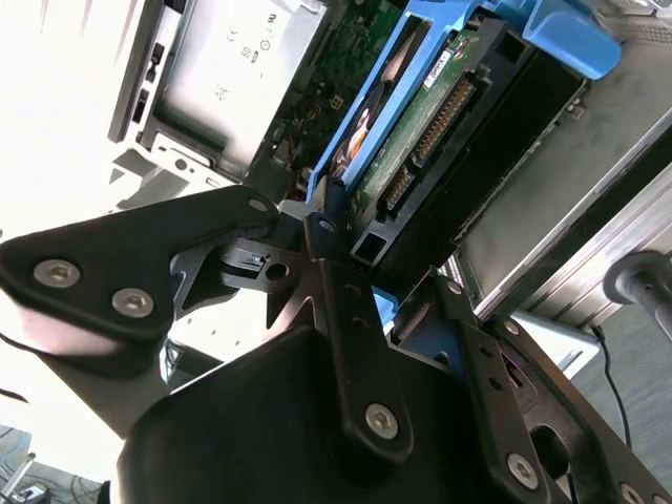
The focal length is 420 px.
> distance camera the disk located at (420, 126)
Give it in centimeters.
Roughly 11.6 centimeters from the viewpoint.
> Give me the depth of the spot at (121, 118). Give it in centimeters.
Roughly 29.7 centimeters from the viewpoint.
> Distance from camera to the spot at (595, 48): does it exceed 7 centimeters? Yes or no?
Yes.
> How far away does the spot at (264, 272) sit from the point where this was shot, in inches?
Roughly 4.4 inches from the viewpoint.
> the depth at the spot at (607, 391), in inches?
Around 72.4 inches.
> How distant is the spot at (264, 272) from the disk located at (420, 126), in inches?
It's about 2.3 inches.
